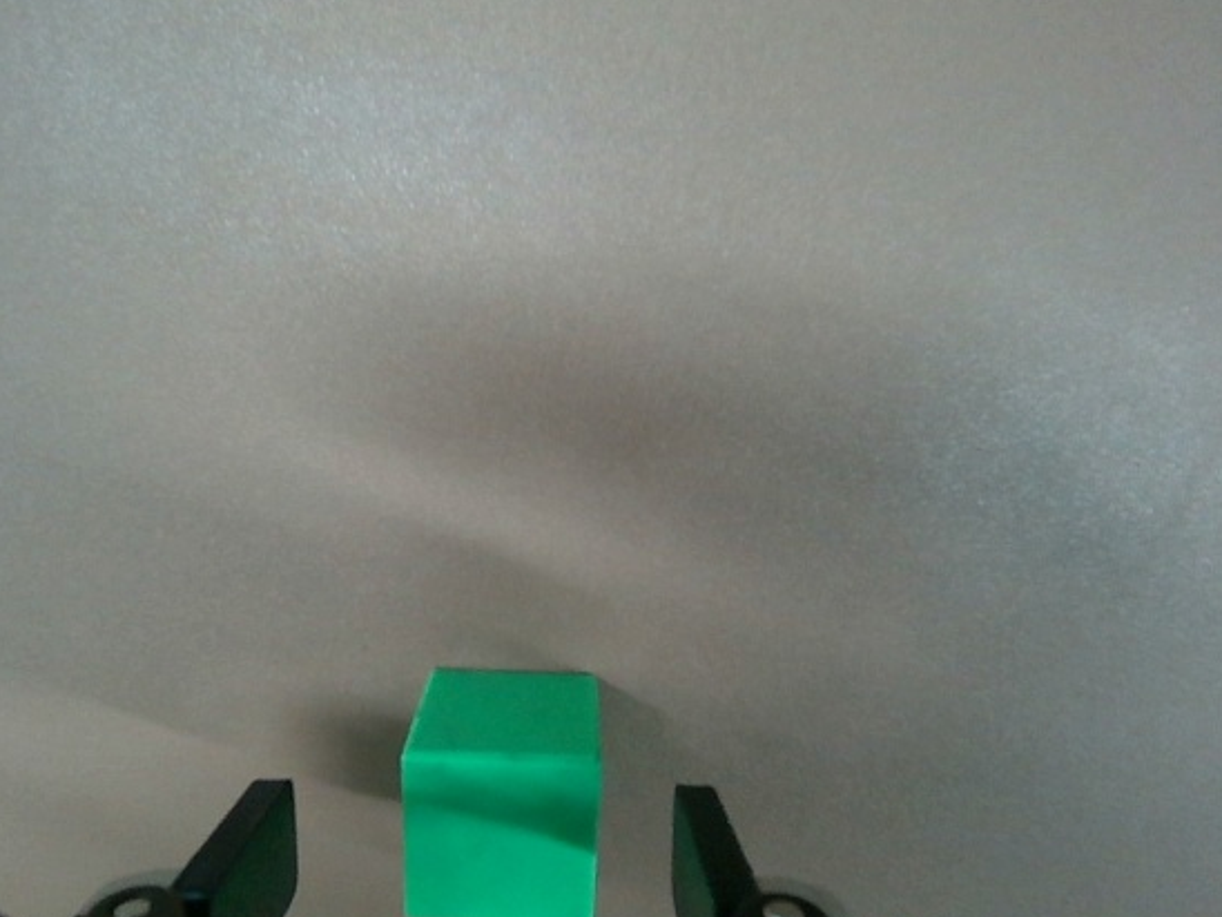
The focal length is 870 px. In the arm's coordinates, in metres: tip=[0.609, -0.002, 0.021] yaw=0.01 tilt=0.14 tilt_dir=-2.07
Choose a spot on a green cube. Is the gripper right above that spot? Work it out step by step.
Green cube: at (502, 793)
Where the gripper would land: (483, 856)
Error right in the image ~ 0.007 m
Error up in the image ~ 0.025 m
Image right, in the arm's axes = (cos(yaw), sin(yaw)) = (cos(0.01), sin(0.01)) = (1.000, 0.010)
Image up, in the arm's axes = (-sin(yaw), cos(yaw)) = (-0.010, 1.000)
Move = error right * image right + error up * image up = 0.007 * (1.000, 0.010) + 0.025 * (-0.010, 1.000) = (0.007, 0.025) m
Goal = tip + move = (0.609, -0.002) + (0.007, 0.025) = (0.616, 0.023) m
Distance to move = sqrt(0.007**2 + 0.025**2) = 0.026 m
Lined up (within 0.02 m)? 0.026 >= 0.02, so no
